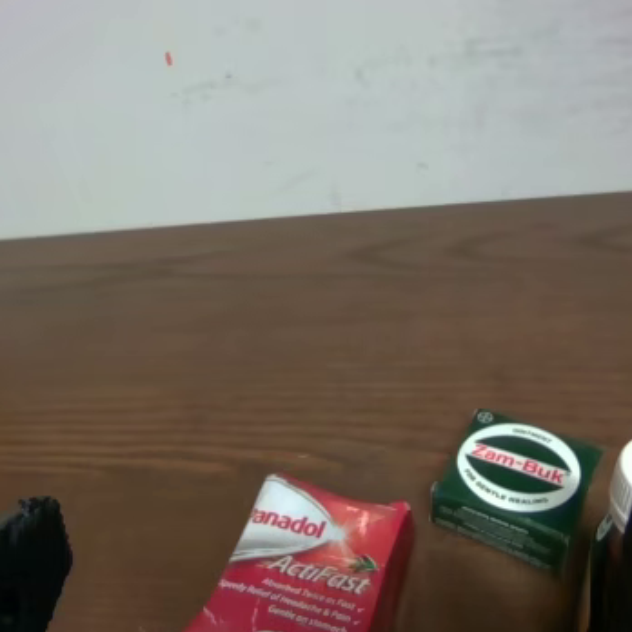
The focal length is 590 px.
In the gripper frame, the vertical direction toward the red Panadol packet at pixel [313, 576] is down.
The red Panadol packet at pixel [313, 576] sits 15 centimetres from the gripper's fingertips.
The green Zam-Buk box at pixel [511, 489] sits 20 centimetres from the gripper's fingertips.
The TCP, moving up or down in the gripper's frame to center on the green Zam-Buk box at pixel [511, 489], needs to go 12 centimetres down.
